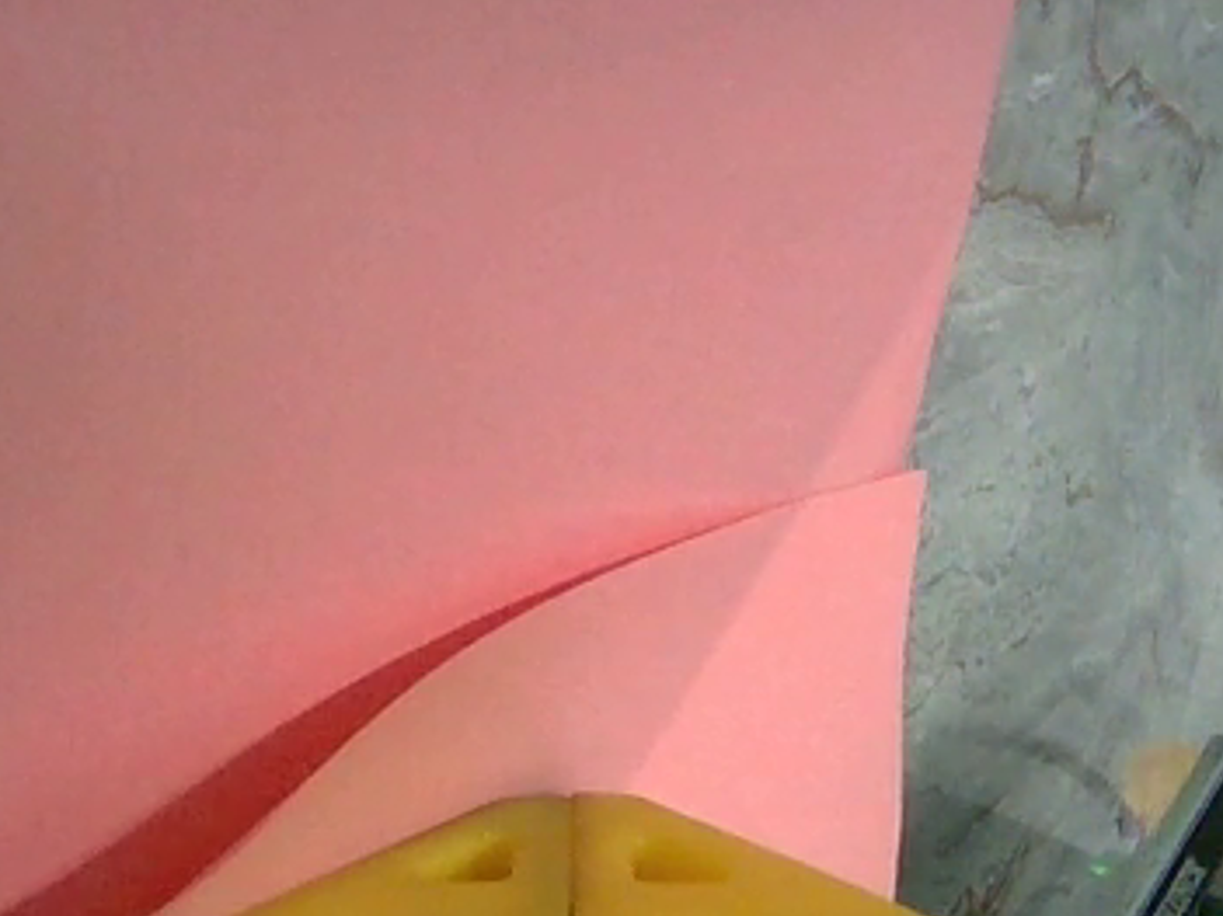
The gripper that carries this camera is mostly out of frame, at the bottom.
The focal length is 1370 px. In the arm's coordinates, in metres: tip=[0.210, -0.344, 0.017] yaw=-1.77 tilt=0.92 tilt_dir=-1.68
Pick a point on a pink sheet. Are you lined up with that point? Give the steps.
Pink sheet: pixel (283, 64)
Spot straight below the gripper: (520, 851)
Gap right in the image ≈ -0.016 m
Gap up in the image ≈ 0.056 m
Image right, in the arm's axes = (cos(yaw), sin(yaw)) = (cos(-1.77), sin(-1.77)) = (-0.198, -0.980)
Image up, in the arm's axes = (-sin(yaw), cos(yaw)) = (0.980, -0.198)
Move = gap right · image right + gap up · image up = -0.016 · (-0.198, -0.980) + 0.056 · (0.980, -0.198) = (0.058, 0.005) m
Goal = tip + move = (0.210, -0.344) + (0.058, 0.005) = (0.268, -0.339) m
Distance to move = √(0.058² + 0.005²) = 0.058 m
Lined up (within 0.02 m)? 0.058 ≥ 0.02, so no
